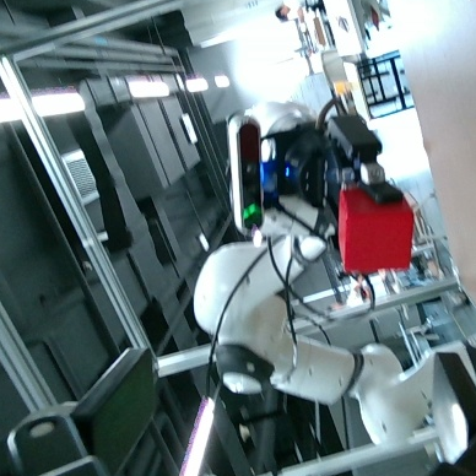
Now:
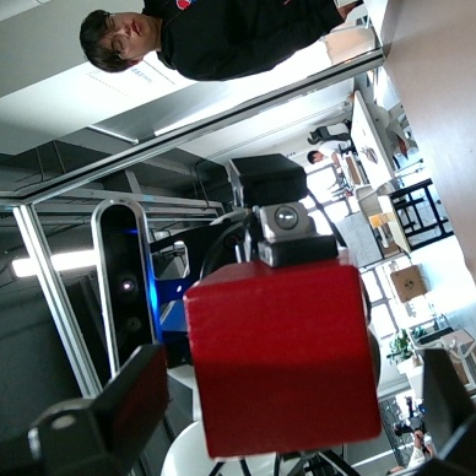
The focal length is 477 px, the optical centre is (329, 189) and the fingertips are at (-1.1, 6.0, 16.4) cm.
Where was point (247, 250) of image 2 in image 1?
[344, 177]
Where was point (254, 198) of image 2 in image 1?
[357, 155]
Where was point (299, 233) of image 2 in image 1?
[380, 181]
